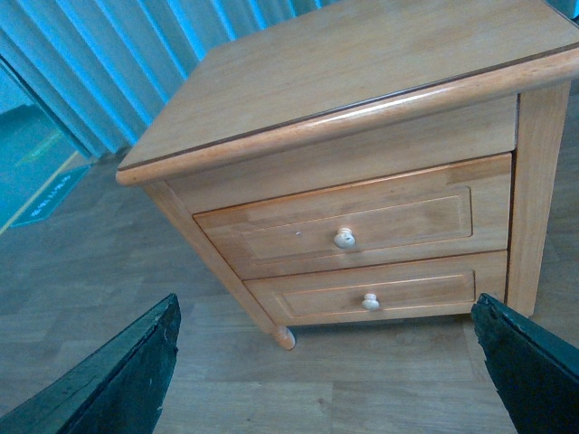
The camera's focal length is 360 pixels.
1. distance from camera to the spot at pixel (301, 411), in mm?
~651 millimetres
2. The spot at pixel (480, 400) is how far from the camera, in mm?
~559 millimetres
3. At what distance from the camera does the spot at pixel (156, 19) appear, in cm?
~133.0 centimetres
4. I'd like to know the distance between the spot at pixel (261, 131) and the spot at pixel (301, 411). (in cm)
~52.5 centimetres
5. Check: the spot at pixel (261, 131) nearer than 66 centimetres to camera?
yes
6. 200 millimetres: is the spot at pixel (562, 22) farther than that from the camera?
yes
